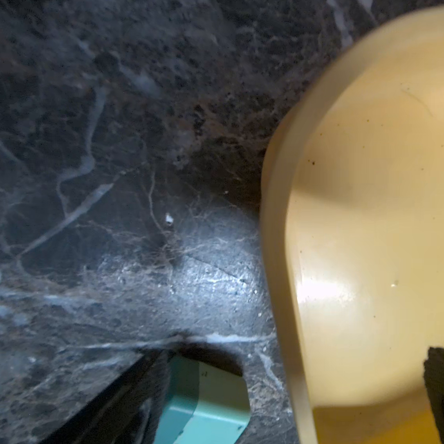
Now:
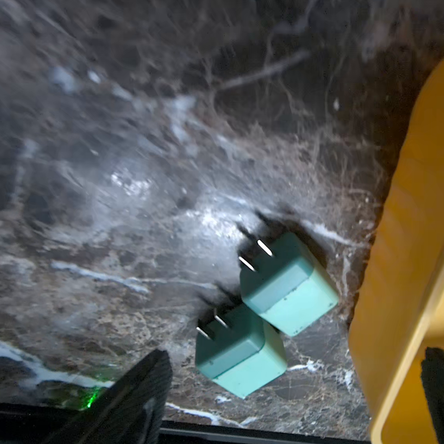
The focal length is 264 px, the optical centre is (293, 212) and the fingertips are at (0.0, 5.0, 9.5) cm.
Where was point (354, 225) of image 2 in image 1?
[253, 320]
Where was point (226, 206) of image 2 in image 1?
[90, 356]
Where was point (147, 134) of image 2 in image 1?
out of view
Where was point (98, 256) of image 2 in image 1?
out of view
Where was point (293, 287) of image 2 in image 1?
[179, 431]
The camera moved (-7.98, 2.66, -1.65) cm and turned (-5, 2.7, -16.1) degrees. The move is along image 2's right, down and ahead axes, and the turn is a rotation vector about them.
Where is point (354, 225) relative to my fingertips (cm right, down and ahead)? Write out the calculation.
Match in image 1: (253, 320)
Lens distortion: small
Without the rotation = (253, 320) rotated by (5, -2.7, 16.1) degrees = (217, 279)
Parallax in x = 217 - 354 = -137 px
Pixels from centre = 217 - 293 = -76 px
Depth = (focal length * move right - pixels from centre * move ahead) / parallax = (264 * (-7.98) - (-76) * (-1.65)) / (-137) = (-2106.72 - 125.4) / (-137) = -2232.12 / (-137) = 16.3 cm
Right of the camera = (x - centre x) * depth / focal length = (354 - 293) * 16.3 / 264 = 3.8 cm
Down from the camera = (y - centre y) * depth / focal length = (225 - 212) * 16.3 / 264 = 0.8 cm
From the fingertips = (right, down, depth) - fingertips = (3.8, 0.8, 16.3) - (0.0, 5.0, 9.5) = (3.8, -4.2, 6.8) cm
If I closed now, would that point be between the fingertips? no
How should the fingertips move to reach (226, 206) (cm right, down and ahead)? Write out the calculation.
Match in image 1: (90, 356)
Lens distortion: small
Without the rotation = (90, 356) rotated by (5, -2.7, 16.1) degrees = (47, 270)
Parallax in x = 47 - 226 = -179 px
Pixels from centre = 47 - 293 = -246 px
Depth = (focal length * move right - pixels from centre * move ahead) / parallax = (264 * (-7.98) - (-246) * (-1.65)) / (-179) = (-2106.72 - 405.9) / (-179) = -2512.62 / (-179) = 14.0 cm
Right of the camera = (x - centre x) * depth / focal length = (226 - 293) * 14.0 / 264 = -3.6 cm
Down from the camera = (y - centre y) * depth / focal length = (206 - 212) * 14.0 / 264 = -0.3 cm
From the fingertips = (right, down, depth) - fingertips = (-3.6, -0.3, 14.0) - (0.0, 5.0, 9.5) = (-3.6, -5.3, 4.5) cm
If I closed now, would that point be between the fingertips? no
